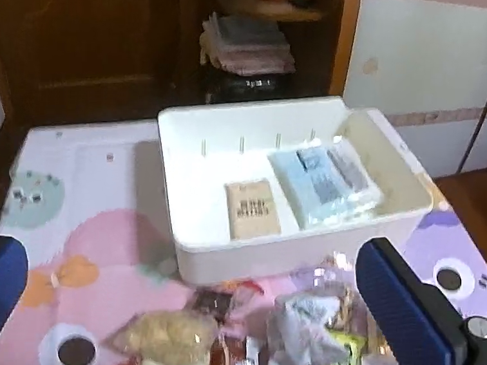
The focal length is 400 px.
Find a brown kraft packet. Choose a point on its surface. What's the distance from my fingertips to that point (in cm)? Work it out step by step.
Where the fingertips would meet: at (186, 232), depth ≈ 13.1 cm
Brown kraft packet: at (252, 210), depth ≈ 50.7 cm
Ahead = object depth − fingertip depth = 50.7 − 13.1 = 37.6 cm
Right of the fingertips ≈ 8.6 cm
Down from the fingertips ≈ 7.1 cm
Distance = √(ahead² + right² + down²) = √(37.6² + 8.6² + 7.1²) = 39.2 cm
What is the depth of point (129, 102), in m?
1.829
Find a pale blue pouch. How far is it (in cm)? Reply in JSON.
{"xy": [325, 185], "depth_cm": 52.0}
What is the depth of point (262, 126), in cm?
59.6
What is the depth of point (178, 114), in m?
0.568
